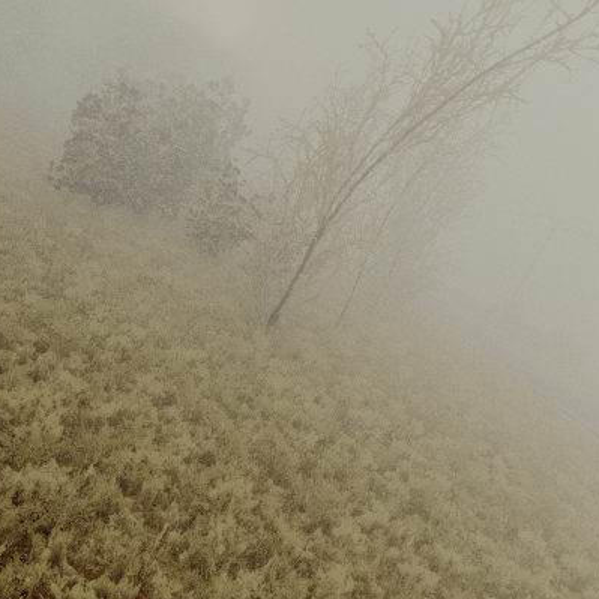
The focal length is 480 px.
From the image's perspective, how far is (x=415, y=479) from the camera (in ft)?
30.8

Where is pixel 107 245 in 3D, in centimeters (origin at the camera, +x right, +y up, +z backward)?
(-605, 173, -1597)

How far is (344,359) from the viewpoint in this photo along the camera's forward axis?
16.1 meters

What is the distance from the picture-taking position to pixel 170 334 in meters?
11.0

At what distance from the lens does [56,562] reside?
5279 mm

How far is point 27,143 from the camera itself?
87.3 feet

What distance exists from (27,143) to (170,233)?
1144 cm

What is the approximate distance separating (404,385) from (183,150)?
539 inches

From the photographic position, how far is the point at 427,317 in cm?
3071

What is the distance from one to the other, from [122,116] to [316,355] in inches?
465

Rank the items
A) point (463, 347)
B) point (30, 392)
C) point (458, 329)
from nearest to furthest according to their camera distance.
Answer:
point (30, 392) < point (463, 347) < point (458, 329)

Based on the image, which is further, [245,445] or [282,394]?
[282,394]

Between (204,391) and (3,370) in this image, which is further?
(204,391)

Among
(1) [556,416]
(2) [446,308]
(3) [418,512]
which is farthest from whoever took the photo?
(2) [446,308]

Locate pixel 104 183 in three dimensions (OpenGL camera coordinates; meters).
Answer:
(-7.37, 4.43, -19.17)

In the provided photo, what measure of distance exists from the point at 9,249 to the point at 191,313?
443cm

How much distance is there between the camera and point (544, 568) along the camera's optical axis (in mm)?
8806

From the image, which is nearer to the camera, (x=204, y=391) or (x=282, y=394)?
(x=204, y=391)

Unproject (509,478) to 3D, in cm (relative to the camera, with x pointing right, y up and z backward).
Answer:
(568, -480, -1243)

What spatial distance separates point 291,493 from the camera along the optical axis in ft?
26.2

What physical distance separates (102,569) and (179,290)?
31.2 feet
